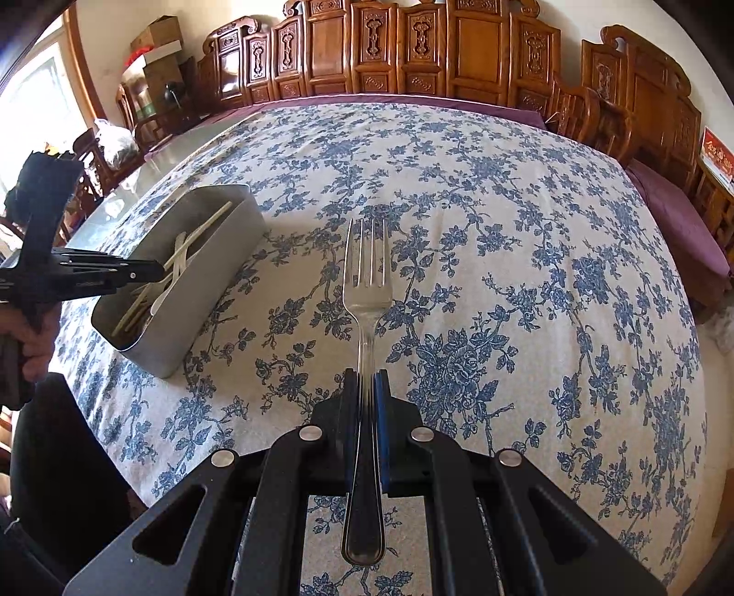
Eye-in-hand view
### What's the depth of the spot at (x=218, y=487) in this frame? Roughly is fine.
approx. 5 centimetres

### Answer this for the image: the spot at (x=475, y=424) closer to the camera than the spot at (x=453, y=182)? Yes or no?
yes

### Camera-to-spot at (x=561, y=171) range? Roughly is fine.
approx. 33 centimetres

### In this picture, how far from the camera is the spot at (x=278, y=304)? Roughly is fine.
approx. 24 centimetres

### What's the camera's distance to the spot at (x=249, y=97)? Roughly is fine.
approx. 123 centimetres

